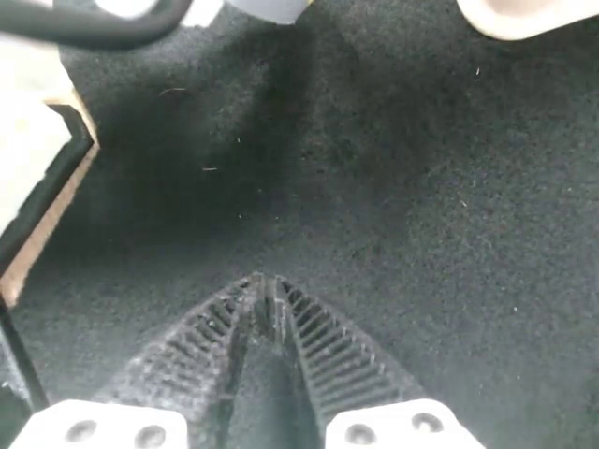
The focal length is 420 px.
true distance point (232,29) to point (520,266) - 125 mm
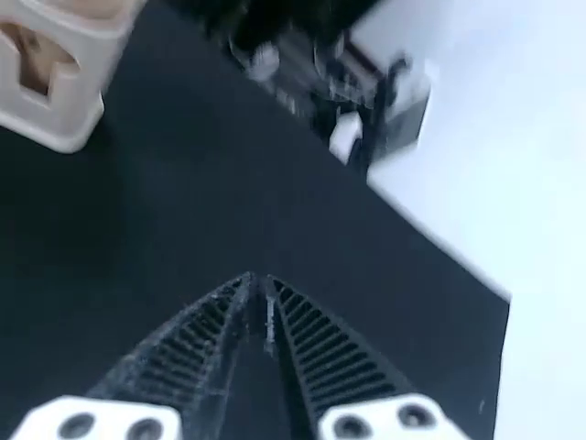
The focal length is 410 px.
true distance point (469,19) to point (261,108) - 1109 mm
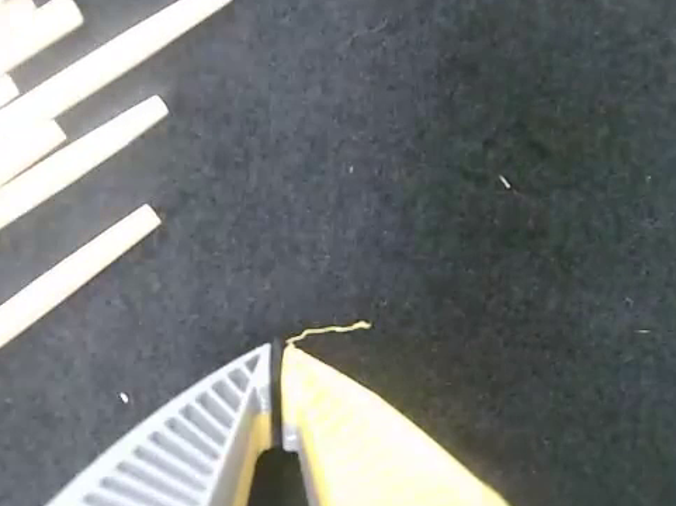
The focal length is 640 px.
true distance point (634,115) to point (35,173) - 131 mm
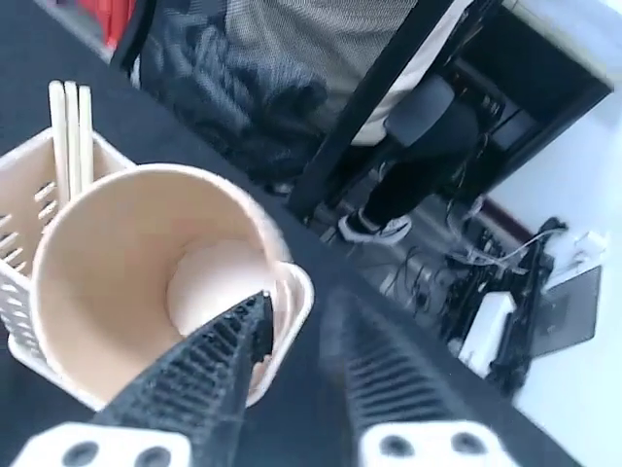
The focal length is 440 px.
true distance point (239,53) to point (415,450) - 677 mm
